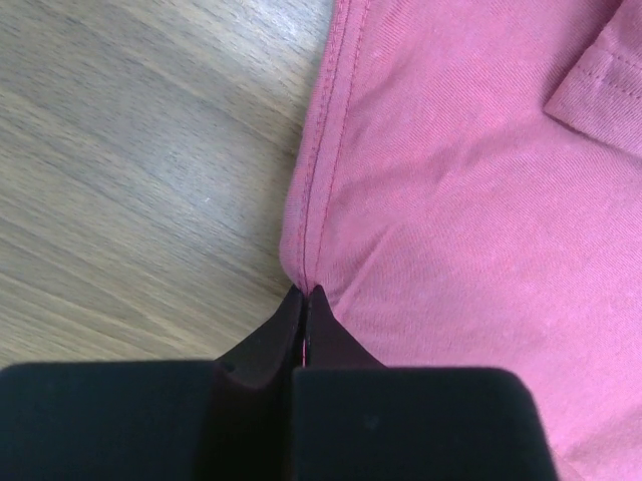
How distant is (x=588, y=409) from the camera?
17.4cm

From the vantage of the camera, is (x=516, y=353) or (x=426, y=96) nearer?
(x=426, y=96)

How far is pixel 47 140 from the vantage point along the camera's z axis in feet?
0.425

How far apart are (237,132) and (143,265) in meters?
0.061

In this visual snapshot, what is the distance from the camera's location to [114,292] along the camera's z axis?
150mm

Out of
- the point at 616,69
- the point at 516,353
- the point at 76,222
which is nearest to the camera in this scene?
the point at 616,69

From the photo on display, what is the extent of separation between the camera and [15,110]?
0.126 meters

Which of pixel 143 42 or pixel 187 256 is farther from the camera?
pixel 187 256

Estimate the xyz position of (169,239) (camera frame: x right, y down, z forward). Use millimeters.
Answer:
(-57, -2, 143)

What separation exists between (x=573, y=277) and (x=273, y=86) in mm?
132

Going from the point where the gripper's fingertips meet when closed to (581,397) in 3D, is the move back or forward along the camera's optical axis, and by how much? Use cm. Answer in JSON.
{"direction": "forward", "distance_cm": 2.2}

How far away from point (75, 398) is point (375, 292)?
12.5 cm

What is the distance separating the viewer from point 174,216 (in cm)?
14.0

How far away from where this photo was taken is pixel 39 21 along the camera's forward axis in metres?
0.117

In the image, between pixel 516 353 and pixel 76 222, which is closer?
pixel 76 222

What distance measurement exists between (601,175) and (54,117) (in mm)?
187

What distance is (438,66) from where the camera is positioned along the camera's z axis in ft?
0.405

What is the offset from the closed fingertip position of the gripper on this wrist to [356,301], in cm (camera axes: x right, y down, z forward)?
(1.9, 0.3, 0.2)

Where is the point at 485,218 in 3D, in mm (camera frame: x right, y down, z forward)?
(58, -9, 141)

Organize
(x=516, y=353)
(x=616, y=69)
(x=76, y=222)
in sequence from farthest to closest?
(x=516, y=353) > (x=76, y=222) > (x=616, y=69)

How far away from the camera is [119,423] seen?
0.031m

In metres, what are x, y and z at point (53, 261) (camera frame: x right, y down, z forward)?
(-0.101, 0.006, 0.145)

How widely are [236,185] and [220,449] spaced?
10.9 centimetres

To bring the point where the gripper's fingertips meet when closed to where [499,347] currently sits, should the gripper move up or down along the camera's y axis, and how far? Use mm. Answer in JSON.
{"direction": "down", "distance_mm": 23}

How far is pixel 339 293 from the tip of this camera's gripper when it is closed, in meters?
0.012

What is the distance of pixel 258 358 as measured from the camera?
8.1 cm

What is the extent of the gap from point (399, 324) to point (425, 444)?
12.8 cm
